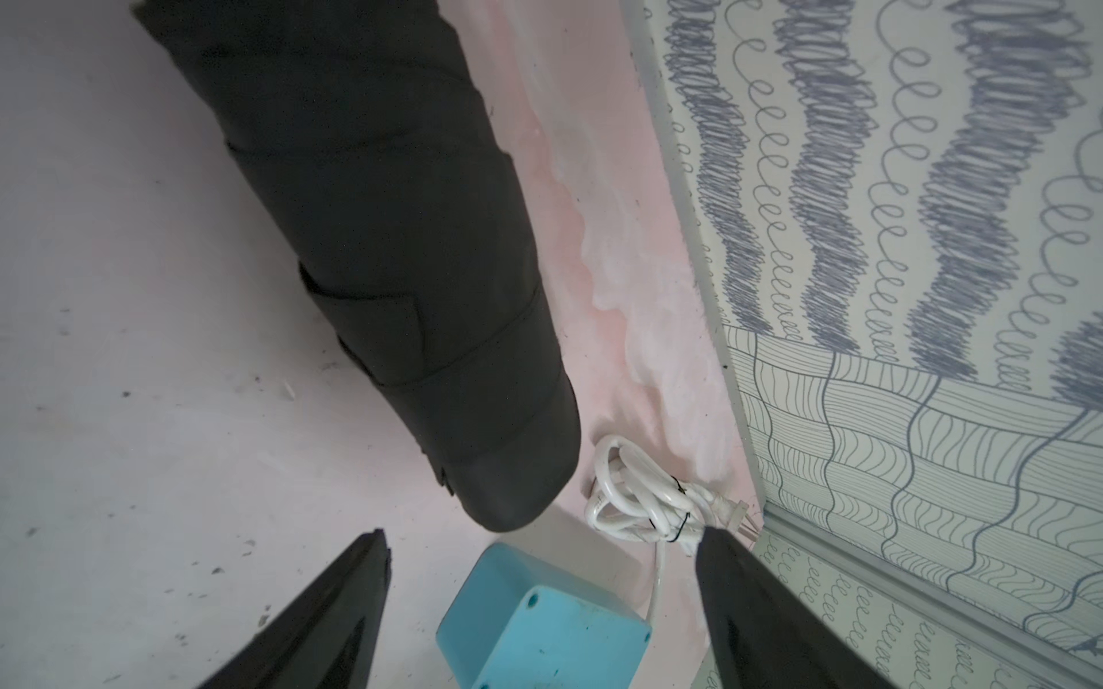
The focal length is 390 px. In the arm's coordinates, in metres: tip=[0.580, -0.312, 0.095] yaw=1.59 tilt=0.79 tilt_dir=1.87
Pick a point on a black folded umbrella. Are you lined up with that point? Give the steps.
Black folded umbrella: pixel (387, 239)
Going straight down, the gripper lands at: (473, 494)
Gap right in the picture ≈ -0.019 m
Gap up in the picture ≈ 0.070 m
Picture right, in the arm's axes = (cos(yaw), sin(yaw)) = (cos(1.59), sin(1.59)) = (-0.019, 1.000)
Picture up, in the arm's axes = (-sin(yaw), cos(yaw)) = (-1.000, -0.019)
Move = gap right * picture right + gap up * picture up = -0.019 * (-0.019, 1.000) + 0.070 * (-1.000, -0.019) = (-0.070, -0.020) m
Target = tip + move = (0.580, -0.312) + (-0.070, -0.020) = (0.510, -0.332) m
Length of the move = sqrt((-0.070)^2 + (-0.020)^2) = 0.073 m
Lined up (within 0.02 m)? 0.073 >= 0.02, so no
